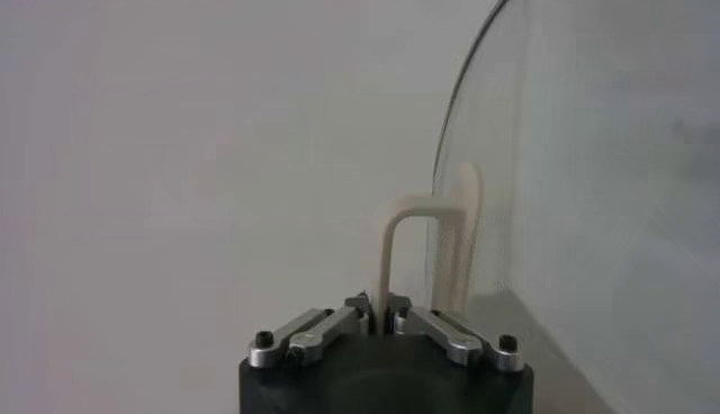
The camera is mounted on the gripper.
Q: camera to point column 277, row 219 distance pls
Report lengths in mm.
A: 569 mm or so.
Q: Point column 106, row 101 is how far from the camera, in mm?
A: 513 mm from the camera.
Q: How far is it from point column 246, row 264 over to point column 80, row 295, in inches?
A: 11.4 in or so.
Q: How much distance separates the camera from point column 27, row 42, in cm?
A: 48.8 cm or so.
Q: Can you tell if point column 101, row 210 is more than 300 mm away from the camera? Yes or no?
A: Yes.
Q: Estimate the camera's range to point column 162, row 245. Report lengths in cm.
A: That's 58.2 cm.
